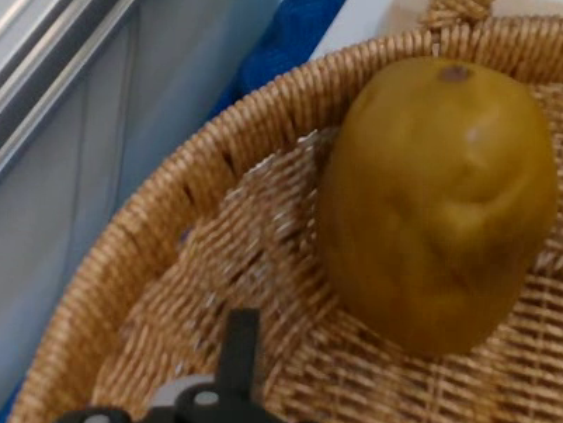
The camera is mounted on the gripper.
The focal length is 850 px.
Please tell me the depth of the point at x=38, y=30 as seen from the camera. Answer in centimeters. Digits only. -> 39.8
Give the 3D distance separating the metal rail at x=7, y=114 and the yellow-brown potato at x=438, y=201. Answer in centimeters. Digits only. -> 24.8
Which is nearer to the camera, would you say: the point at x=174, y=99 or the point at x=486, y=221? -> point at x=486, y=221
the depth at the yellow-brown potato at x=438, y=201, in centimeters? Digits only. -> 21.0
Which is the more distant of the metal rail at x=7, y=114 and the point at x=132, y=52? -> point at x=132, y=52
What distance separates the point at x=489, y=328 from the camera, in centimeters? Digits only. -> 24.5
